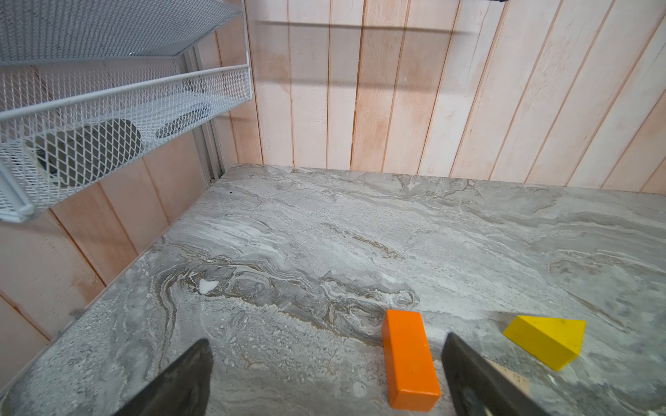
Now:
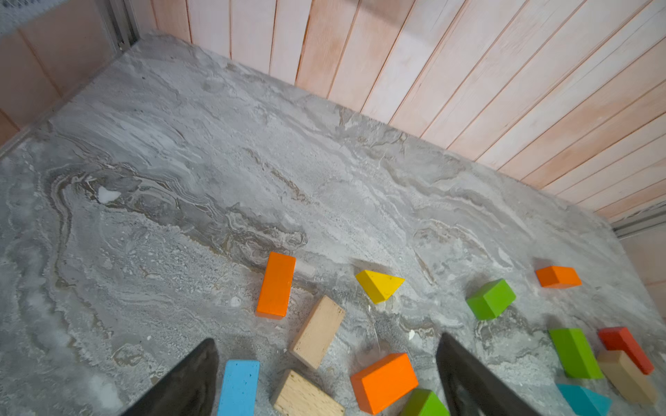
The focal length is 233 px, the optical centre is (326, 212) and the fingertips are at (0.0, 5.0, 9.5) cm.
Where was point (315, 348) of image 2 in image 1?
out of view
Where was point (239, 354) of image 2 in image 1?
out of view
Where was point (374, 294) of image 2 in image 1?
[550, 353]
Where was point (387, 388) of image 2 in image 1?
out of view
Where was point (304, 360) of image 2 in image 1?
out of view
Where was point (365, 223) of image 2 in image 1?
[478, 267]
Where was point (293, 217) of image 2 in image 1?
[392, 275]
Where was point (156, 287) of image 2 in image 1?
[261, 379]
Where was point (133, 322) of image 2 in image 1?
out of view
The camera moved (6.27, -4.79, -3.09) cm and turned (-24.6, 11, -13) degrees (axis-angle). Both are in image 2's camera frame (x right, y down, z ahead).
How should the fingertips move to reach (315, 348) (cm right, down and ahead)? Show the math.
Same point in image 1: out of view, so can't triangulate
Depth ≈ 22.4 cm
Right of the camera ≈ -1.1 cm
Down from the camera ≈ 12.2 cm
From the fingertips = (right, down, depth) − fingertips = (-1.1, 12.2, 22.4) − (0.0, 5.0, 9.5) = (-1.1, 7.2, 12.9) cm
Would closing now pinch that exact spot? no
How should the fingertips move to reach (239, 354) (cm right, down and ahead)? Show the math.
Same point in image 1: out of view, so can't triangulate
Depth ≈ 22.6 cm
Right of the camera ≈ -8.5 cm
Down from the camera ≈ 12.9 cm
From the fingertips = (right, down, depth) − fingertips = (-8.5, 12.9, 22.6) − (0.0, 5.0, 9.5) = (-8.5, 7.9, 13.1) cm
Would closing now pinch that exact spot? no
